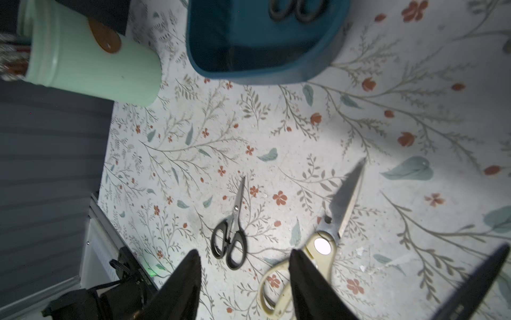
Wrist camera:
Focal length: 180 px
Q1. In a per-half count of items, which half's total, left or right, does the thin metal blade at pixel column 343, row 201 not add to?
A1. left

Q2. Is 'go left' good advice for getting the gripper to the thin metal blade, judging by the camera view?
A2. no

